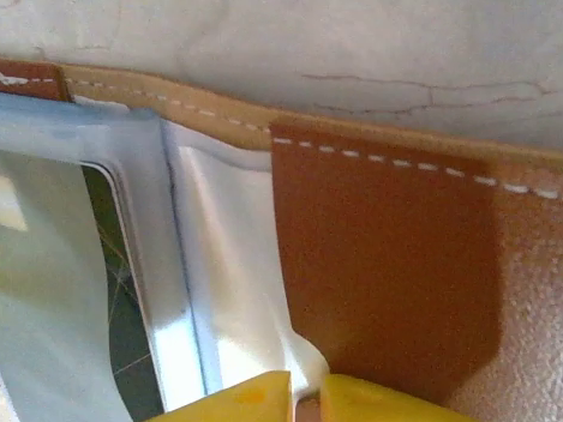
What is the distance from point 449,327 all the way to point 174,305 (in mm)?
49

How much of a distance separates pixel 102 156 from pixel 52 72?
0.021 m

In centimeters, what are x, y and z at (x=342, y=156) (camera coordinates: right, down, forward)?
(0.8, -0.7, 6.2)

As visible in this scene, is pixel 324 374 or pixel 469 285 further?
pixel 324 374

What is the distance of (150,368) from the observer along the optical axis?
93 millimetres

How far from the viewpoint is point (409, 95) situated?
62 millimetres

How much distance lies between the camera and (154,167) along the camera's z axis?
0.076 metres

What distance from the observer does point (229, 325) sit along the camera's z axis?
0.092 meters

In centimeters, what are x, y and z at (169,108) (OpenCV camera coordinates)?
(-1.7, -1.6, 7.5)

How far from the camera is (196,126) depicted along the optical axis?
0.074 m

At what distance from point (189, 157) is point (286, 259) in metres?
0.023

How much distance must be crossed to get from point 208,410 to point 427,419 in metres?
0.033

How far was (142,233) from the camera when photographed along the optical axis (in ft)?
0.257

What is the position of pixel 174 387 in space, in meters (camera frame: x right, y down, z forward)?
(-0.022, 0.036, 0.096)

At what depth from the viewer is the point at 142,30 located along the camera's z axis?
74mm

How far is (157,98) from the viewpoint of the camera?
0.246ft

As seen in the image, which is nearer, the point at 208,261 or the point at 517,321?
the point at 517,321

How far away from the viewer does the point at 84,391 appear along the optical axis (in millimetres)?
108

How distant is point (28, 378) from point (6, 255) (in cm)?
3.9
